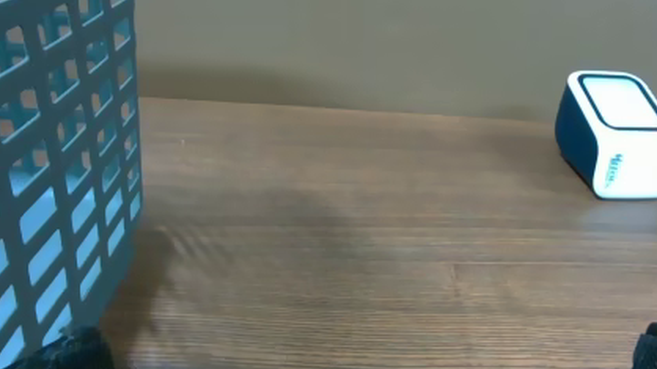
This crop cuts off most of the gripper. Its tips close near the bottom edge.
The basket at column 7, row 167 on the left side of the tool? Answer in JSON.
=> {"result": true}
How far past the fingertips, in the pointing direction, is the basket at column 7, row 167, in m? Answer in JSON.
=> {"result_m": 0.095}
